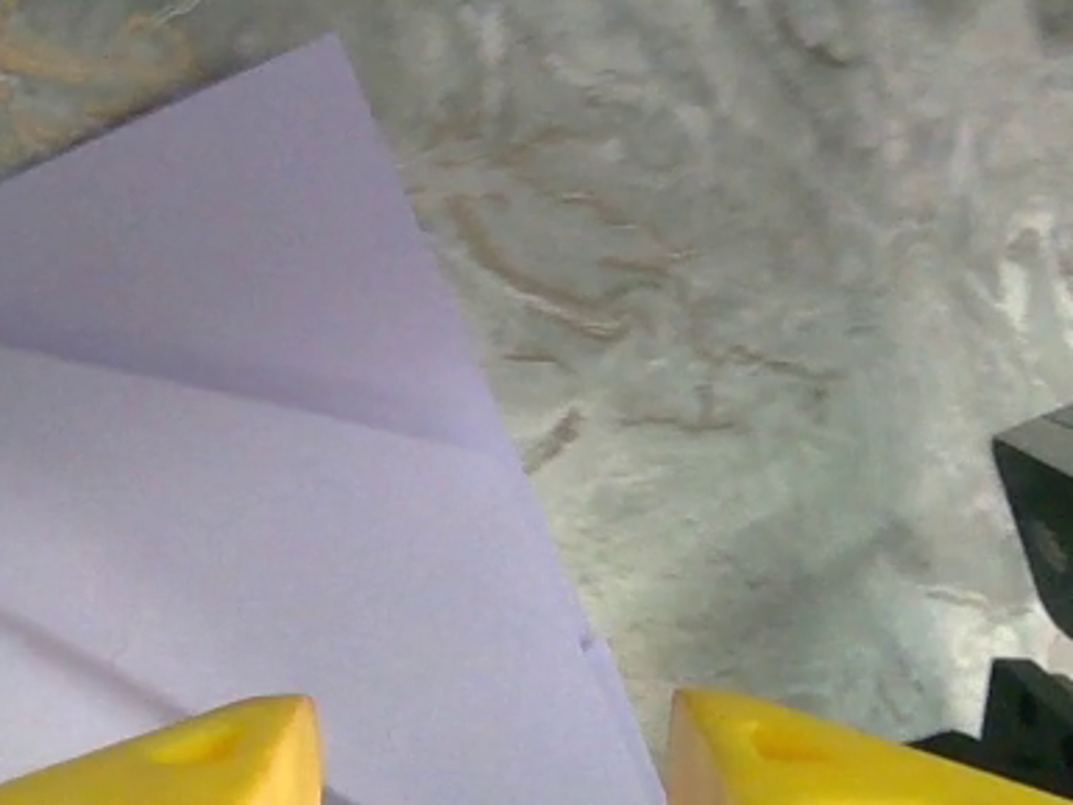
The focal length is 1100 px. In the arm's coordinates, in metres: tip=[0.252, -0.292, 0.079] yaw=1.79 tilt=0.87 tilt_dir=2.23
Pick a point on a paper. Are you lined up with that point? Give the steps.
Paper: pixel (129, 444)
Going straight down, the gripper lands at: (108, 577)
Gap right in the picture ≈ 0.003 m
Gap up in the picture ≈ 0.017 m
Picture right, in the arm's axes = (cos(yaw), sin(yaw)) = (cos(1.79), sin(1.79)) = (-0.217, 0.976)
Picture up, in the arm's axes = (-sin(yaw), cos(yaw)) = (-0.976, -0.217)
Move = gap right · picture right + gap up · picture up = 0.003 · (-0.217, 0.976) + 0.017 · (-0.976, -0.217) = (-0.017, -0.001) m
Target = tip + move = (0.252, -0.292) + (-0.017, -0.001) = (0.235, -0.293) m
Length of the move = √((-0.017)² + (-0.001)²) = 0.017 m
Lined up (within 0.02 m)? 0.017 < 0.02, so yes
